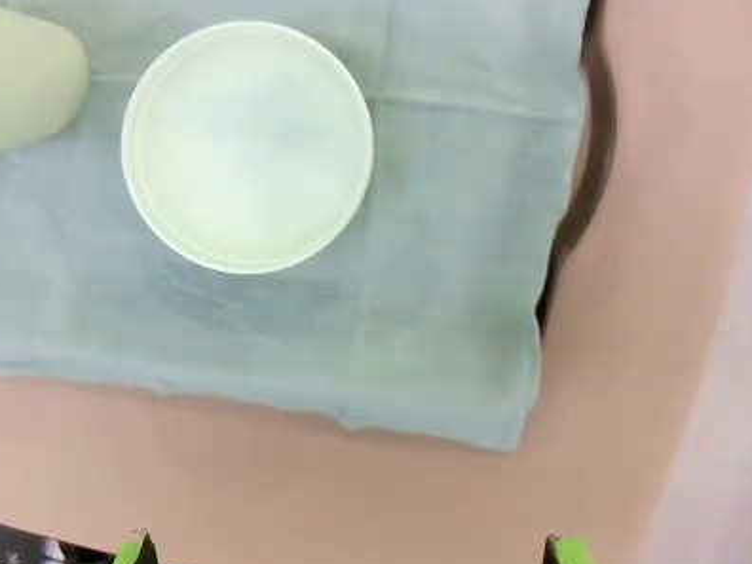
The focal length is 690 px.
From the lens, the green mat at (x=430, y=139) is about 33.1cm away.
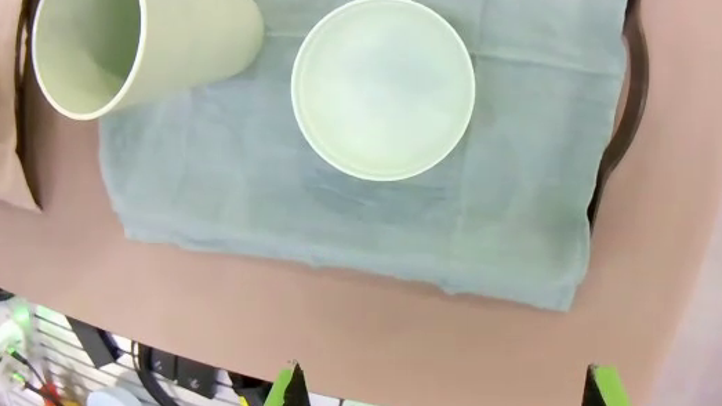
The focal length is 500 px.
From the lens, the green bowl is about 33.1cm away.
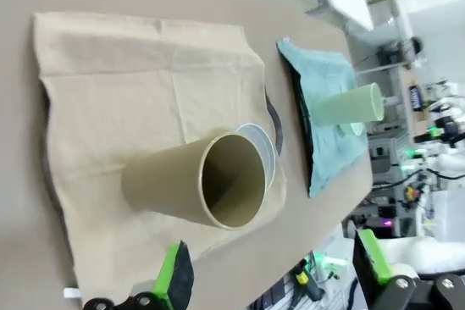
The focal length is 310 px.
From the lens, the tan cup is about 23.4cm away.
